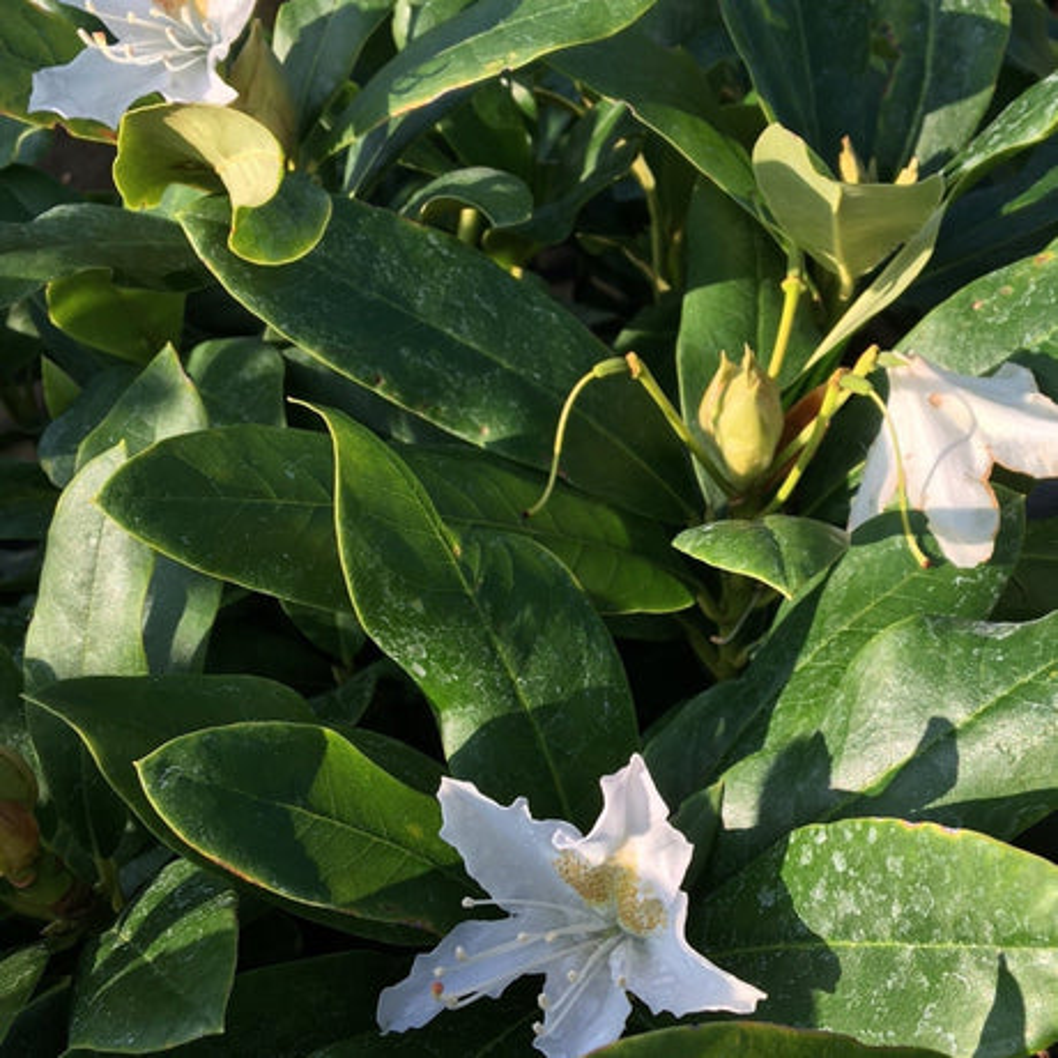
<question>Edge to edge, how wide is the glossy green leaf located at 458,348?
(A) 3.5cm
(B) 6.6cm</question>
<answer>A</answer>
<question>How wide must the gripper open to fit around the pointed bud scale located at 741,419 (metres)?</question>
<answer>0.016m.</answer>
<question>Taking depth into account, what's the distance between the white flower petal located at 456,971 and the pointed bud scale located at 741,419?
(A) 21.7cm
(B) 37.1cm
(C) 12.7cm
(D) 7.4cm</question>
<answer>C</answer>
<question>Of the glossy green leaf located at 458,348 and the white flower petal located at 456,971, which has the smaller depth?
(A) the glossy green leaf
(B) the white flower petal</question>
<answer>B</answer>
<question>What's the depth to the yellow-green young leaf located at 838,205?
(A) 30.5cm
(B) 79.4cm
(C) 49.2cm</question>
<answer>C</answer>
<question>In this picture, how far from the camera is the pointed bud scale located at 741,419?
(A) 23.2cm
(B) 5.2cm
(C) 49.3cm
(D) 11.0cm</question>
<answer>C</answer>
